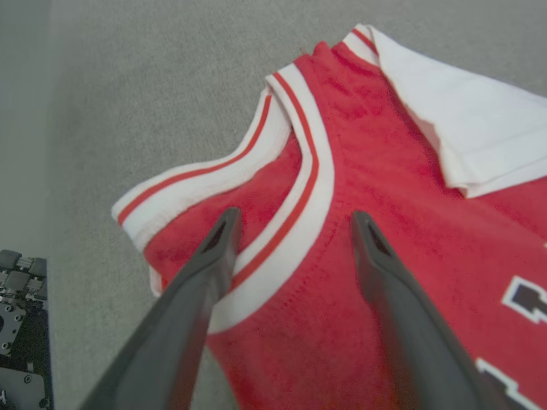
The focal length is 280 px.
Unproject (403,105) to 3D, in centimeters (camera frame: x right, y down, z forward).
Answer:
(6.8, -5.3, 14.1)

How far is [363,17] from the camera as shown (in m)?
0.17

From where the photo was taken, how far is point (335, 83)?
146 mm

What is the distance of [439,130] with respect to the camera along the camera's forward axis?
0.13 meters

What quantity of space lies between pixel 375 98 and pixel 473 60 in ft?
0.26

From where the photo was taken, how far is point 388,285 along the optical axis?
0.07 metres

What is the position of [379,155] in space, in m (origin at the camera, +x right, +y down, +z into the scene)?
(0.051, -0.024, 0.131)

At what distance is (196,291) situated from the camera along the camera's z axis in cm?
7.3

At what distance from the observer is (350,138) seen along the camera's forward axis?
0.13 metres

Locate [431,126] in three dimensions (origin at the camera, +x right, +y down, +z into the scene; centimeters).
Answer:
(7.7, -3.9, 12.9)

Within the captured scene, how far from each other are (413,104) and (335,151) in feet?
0.17

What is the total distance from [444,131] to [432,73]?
0.136 ft

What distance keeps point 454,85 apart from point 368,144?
0.06m

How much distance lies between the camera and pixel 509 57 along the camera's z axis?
0.536 feet

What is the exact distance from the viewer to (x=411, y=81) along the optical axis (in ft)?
0.47

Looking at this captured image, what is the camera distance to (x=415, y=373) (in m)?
0.06

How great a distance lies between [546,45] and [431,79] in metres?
0.13
